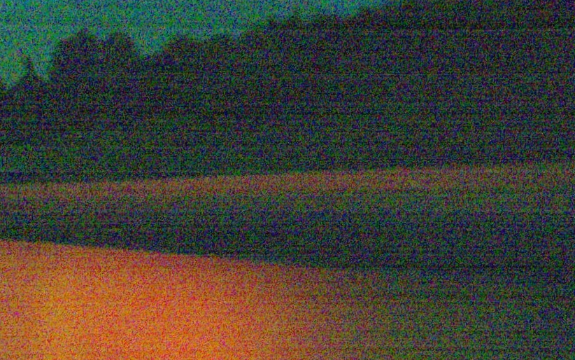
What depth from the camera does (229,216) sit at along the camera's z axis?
243 inches

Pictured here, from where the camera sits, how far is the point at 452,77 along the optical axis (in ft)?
129

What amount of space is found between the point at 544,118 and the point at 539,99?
204cm

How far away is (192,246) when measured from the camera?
593 cm

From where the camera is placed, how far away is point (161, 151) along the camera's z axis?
5466cm

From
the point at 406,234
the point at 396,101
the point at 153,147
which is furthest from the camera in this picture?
the point at 153,147

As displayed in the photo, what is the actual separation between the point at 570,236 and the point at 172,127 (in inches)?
2234

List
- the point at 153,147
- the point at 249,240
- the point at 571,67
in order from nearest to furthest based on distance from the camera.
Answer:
the point at 249,240, the point at 571,67, the point at 153,147

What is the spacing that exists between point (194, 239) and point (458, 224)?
2334 mm

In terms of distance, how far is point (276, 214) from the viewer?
18.7 ft

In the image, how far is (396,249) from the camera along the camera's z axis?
14.0 ft

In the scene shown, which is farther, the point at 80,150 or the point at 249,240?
the point at 80,150

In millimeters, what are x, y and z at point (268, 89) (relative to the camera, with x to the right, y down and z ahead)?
(-1201, -6112, 49265)

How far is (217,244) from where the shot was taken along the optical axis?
5697 mm

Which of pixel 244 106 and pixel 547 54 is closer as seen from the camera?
pixel 547 54

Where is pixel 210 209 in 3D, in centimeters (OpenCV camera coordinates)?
(-67, 26, 643)

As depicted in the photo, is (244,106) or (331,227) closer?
(331,227)

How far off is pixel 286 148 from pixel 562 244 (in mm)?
38423

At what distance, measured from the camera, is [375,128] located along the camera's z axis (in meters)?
37.8

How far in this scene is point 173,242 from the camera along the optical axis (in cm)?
584

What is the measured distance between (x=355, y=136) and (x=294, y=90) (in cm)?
894

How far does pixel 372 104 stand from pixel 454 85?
5.88 meters

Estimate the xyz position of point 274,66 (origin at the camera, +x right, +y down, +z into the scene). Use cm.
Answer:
(-83, -796, 5105)
